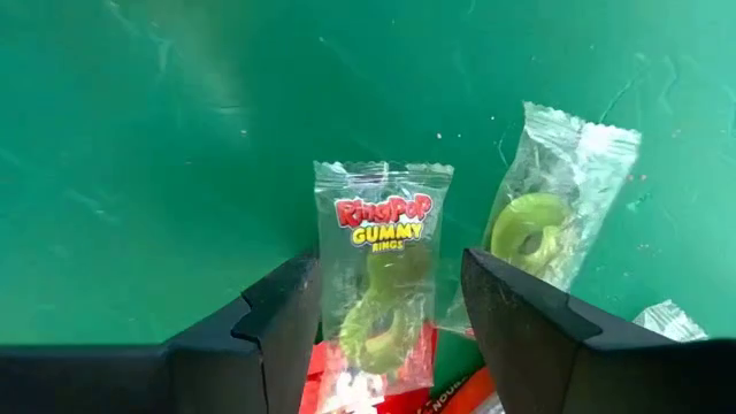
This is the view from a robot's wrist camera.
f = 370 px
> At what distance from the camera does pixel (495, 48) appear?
9.6 centimeters
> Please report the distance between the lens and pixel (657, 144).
10.9 centimeters
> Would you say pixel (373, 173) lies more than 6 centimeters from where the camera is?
Yes
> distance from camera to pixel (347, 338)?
11.4 centimeters
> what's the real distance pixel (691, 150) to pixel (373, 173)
9.6 centimeters
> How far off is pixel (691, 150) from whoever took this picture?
11.1 centimeters
